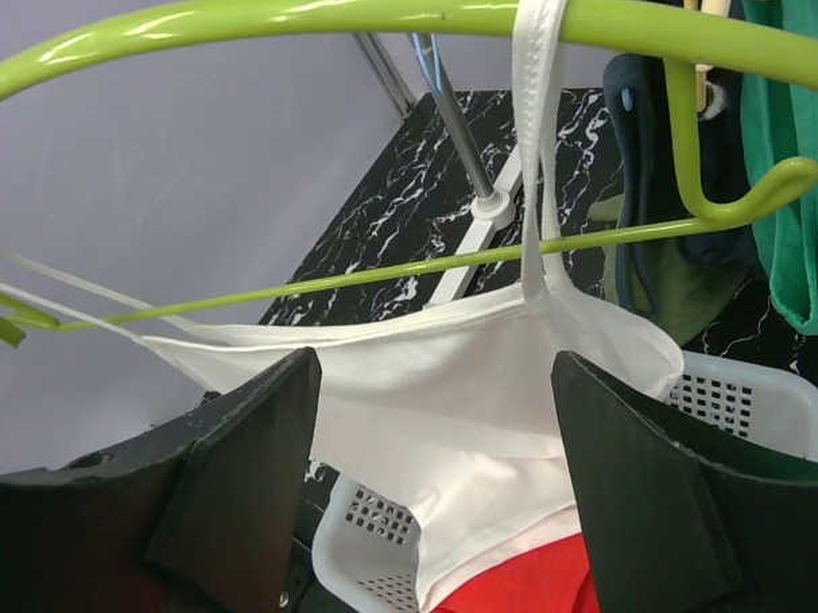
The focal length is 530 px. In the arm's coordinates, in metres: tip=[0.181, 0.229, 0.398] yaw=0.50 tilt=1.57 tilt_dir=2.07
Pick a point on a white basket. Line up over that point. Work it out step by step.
White basket: at (364, 549)
Where the gripper would land: (652, 600)
Error right in the picture: about -0.222 m
Error up in the picture: about 0.047 m
Picture right, in the arm's axes = (cos(yaw), sin(yaw)) = (cos(0.50), sin(0.50)) = (0.878, 0.479)
Picture up, in the arm's axes = (-sin(yaw), cos(yaw)) = (-0.479, 0.878)
Move = error right * picture right + error up * picture up = -0.222 * (0.878, 0.479) + 0.047 * (-0.479, 0.878) = (-0.217, -0.065) m
Target = tip + move = (0.181, 0.229) + (-0.217, -0.065) = (-0.036, 0.164) m
Length of the move = sqrt((-0.217)^2 + (-0.065)^2) = 0.227 m
Lined up before the move (within 0.02 m)? 0.227 >= 0.02, so no
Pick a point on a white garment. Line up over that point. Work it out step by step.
White garment: at (435, 414)
Where the gripper would land: (652, 600)
Error right in the picture: about -0.072 m
Error up in the picture: about 0.070 m
Picture right, in the arm's axes = (cos(yaw), sin(yaw)) = (cos(0.50), sin(0.50)) = (0.878, 0.479)
Picture up, in the arm's axes = (-sin(yaw), cos(yaw)) = (-0.479, 0.878)
Move = error right * picture right + error up * picture up = -0.072 * (0.878, 0.479) + 0.070 * (-0.479, 0.878) = (-0.097, 0.027) m
Target = tip + move = (0.181, 0.229) + (-0.097, 0.027) = (0.084, 0.256) m
Length of the move = sqrt((-0.097)^2 + 0.027^2) = 0.101 m
Lined up before the move (within 0.02 m)? 0.101 >= 0.02, so no
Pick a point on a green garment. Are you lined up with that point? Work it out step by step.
Green garment: at (810, 243)
Where the gripper would land: (652, 600)
Error right in the picture: about 0.166 m
Error up in the picture: about 0.156 m
Picture right, in the arm's axes = (cos(yaw), sin(yaw)) = (cos(0.50), sin(0.50)) = (0.878, 0.479)
Picture up, in the arm's axes = (-sin(yaw), cos(yaw)) = (-0.479, 0.878)
Move = error right * picture right + error up * picture up = 0.166 * (0.878, 0.479) + 0.156 * (-0.479, 0.878) = (0.071, 0.216) m
Target = tip + move = (0.181, 0.229) + (0.071, 0.216) = (0.252, 0.445) m
Length of the move = sqrt(0.071^2 + 0.216^2) = 0.227 m
Lined up (within 0.02 m)? 0.227 >= 0.02, so no
